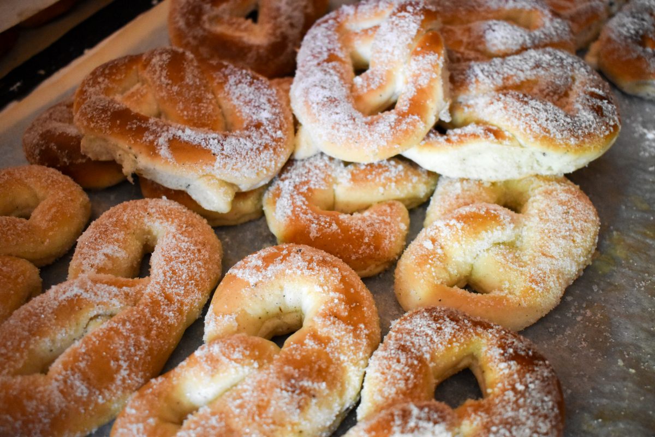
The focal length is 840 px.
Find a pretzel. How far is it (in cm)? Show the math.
Position in the image: (185, 127)
Opposite edges: (75, 97), (289, 150)
Apparent span = √((289 - 75)² + (150 - 97)²) = 220 px
Actual span ≈ 12.0 cm
Distance = focal length × actual span / apparent span = 840 × 12.0 / 220 = 45.8 cm
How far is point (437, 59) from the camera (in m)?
0.457
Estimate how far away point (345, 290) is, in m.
0.402
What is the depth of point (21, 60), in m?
0.542
